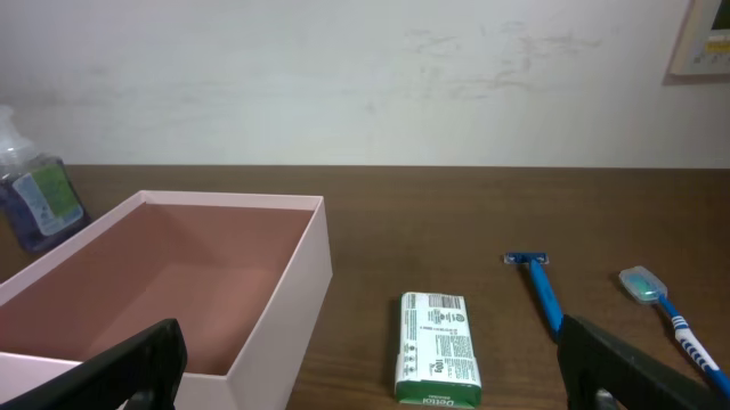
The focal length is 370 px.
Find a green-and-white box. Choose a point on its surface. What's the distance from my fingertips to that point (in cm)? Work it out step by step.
Where the fingertips would meet: at (361, 339), depth ~ 9.5 cm
Green-and-white box: at (437, 370), depth ~ 24.8 cm
Ahead = object depth - fingertip depth = 24.8 - 9.5 = 15.3 cm
Right of the fingertips ~ 5.1 cm
Down from the fingertips ~ 7.8 cm
Total distance = sqrt(ahead**2 + right**2 + down**2) = sqrt(15.3**2 + 5.1**2 + 7.8**2) = 17.9 cm
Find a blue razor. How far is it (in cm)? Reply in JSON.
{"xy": [533, 257], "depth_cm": 37.9}
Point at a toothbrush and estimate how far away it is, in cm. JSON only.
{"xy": [645, 286], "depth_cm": 32.9}
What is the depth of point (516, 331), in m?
0.309
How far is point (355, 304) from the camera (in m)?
0.346
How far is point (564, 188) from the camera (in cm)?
53.1
